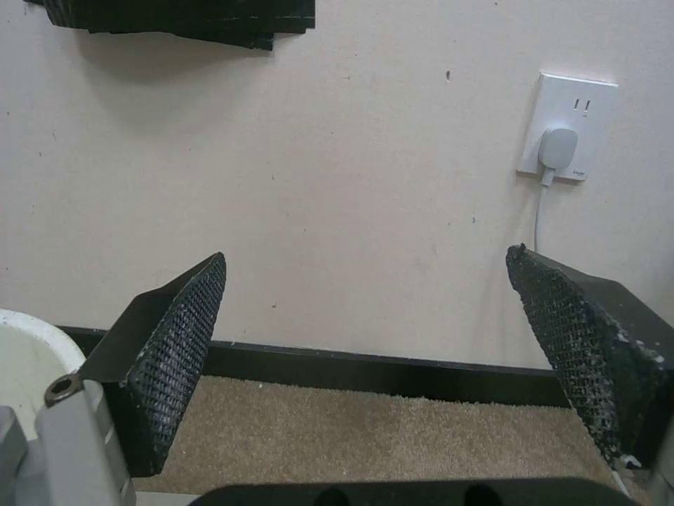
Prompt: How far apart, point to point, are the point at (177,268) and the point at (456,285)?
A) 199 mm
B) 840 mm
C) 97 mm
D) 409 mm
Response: D)

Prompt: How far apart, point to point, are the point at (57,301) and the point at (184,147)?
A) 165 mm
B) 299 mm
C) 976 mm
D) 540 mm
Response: B)

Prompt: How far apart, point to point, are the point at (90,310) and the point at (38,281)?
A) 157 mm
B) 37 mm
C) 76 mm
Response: C)

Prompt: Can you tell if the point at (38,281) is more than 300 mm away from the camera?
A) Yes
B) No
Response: A)

